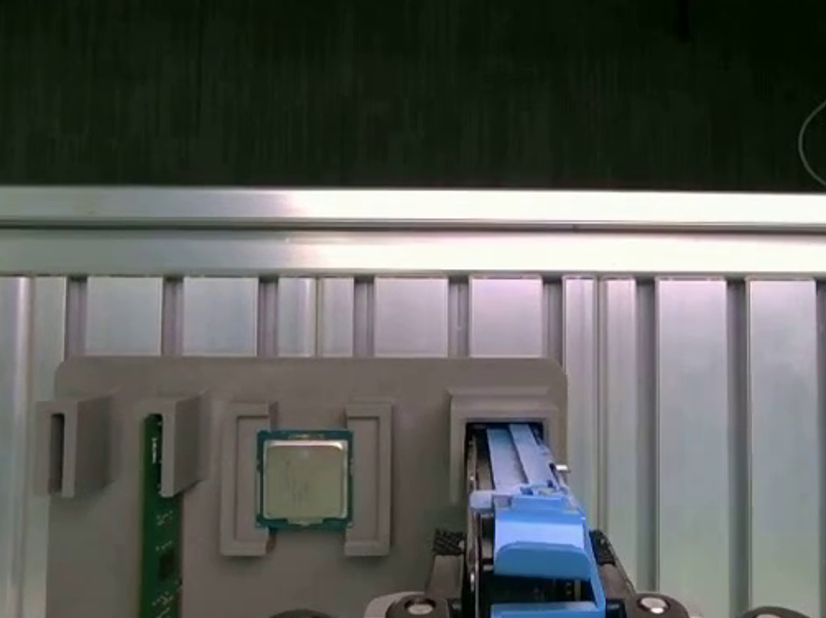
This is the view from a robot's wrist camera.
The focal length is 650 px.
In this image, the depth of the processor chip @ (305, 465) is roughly 246 mm.
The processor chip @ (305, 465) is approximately 34 mm in width.
